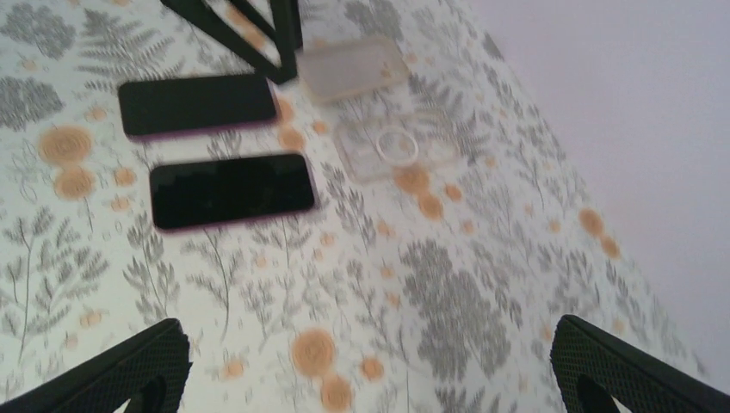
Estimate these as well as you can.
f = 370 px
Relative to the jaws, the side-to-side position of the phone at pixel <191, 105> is 191 mm left.
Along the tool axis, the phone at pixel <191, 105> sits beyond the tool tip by 311 mm.
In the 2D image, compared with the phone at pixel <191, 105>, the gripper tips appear lower.
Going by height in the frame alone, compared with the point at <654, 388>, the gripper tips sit higher.
